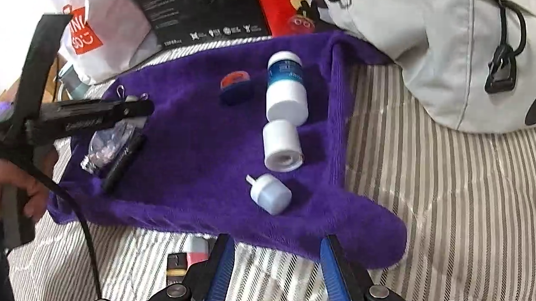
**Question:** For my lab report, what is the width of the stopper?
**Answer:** 1.2 inches

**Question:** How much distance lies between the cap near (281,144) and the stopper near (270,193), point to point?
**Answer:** 1.5 inches

